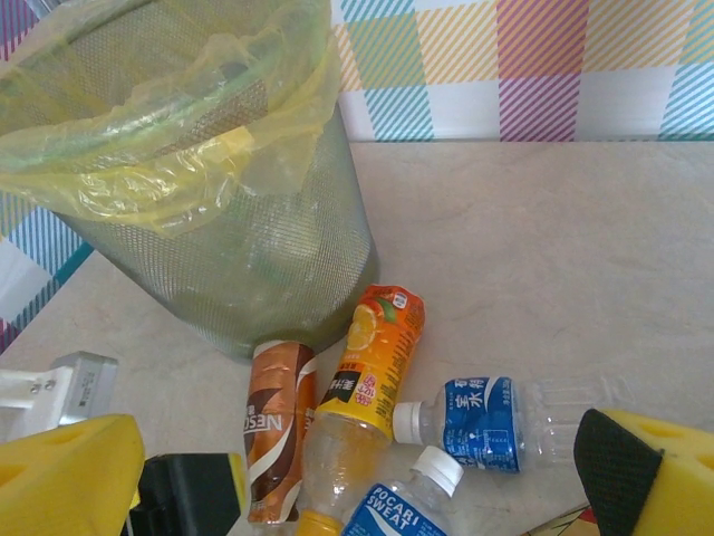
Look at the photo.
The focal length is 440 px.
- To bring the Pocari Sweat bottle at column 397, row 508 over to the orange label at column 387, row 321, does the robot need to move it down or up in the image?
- Up.
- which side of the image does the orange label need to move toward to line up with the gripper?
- Left.
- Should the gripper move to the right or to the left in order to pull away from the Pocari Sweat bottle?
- Left.
